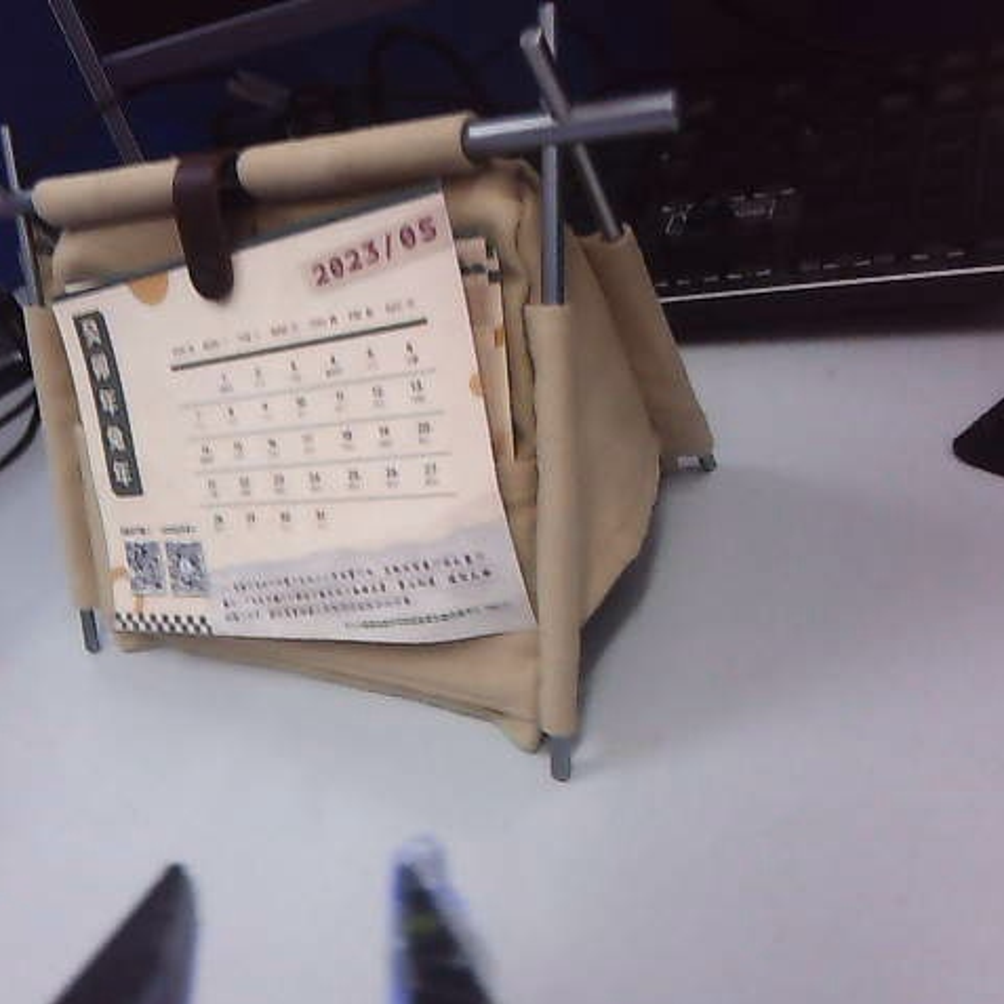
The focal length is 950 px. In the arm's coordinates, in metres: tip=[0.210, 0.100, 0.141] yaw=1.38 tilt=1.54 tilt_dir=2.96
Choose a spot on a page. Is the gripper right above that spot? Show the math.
Page: at (295, 451)
Going straight down, the gripper lands: below the picture
Offset right in the picture ≈ -0.033 m
Offset up in the picture ≈ 0.170 m
Picture right, in the arm's axes = (cos(yaw), sin(yaw)) = (cos(1.38), sin(1.38)) = (0.190, 0.982)
Picture up, in the arm's axes = (-sin(yaw), cos(yaw)) = (-0.982, 0.190)
Move = offset right · picture right + offset up · picture up = -0.033 · (0.190, 0.982) + 0.170 · (-0.982, 0.190) = (-0.173, 0.000) m
New position = tip + move = (0.210, 0.100) + (-0.173, 0.000) = (0.037, 0.100) m
Distance to move = √((-0.173)² + 0.000²) = 0.173 m
Lined up (within 0.02 m)? 0.173 ≥ 0.02, so no
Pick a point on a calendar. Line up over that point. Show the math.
Calendar: at (350, 422)
Going straight down, the gripper lands: below the picture
Offset right in the picture ≈ -0.014 m
Offset up in the picture ≈ 0.163 m
Picture right, in the arm's axes = (cos(yaw), sin(yaw)) = (cos(1.38), sin(1.38)) = (0.190, 0.982)
Picture up, in the arm's axes = (-sin(yaw), cos(yaw)) = (-0.982, 0.190)
Move = offset right · picture right + offset up · picture up = -0.014 · (0.190, 0.982) + 0.163 · (-0.982, 0.190) = (-0.163, 0.017) m
New position = tip + move = (0.210, 0.100) + (-0.163, 0.017) = (0.047, 0.117) m
Distance to move = √((-0.163)² + 0.017²) = 0.164 m
Lined up to begin with (within 0.02 m)? 0.164 ≥ 0.02, so no
